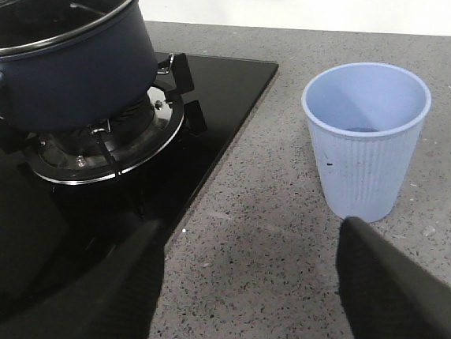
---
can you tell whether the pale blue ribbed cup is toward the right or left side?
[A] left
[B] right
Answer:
B
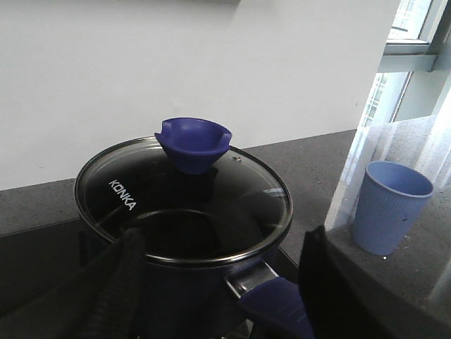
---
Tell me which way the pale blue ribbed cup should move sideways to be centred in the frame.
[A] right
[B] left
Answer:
B
